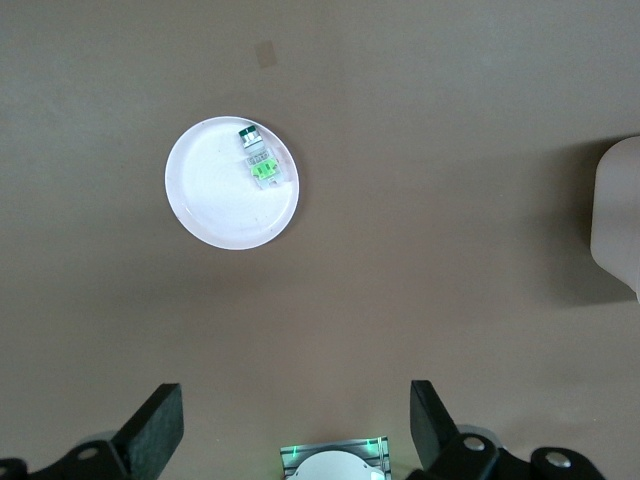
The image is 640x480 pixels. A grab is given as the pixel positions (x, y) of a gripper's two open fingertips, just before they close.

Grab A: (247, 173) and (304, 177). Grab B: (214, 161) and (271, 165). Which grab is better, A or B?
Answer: A

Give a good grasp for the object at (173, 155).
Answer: [[264, 222], [278, 240]]

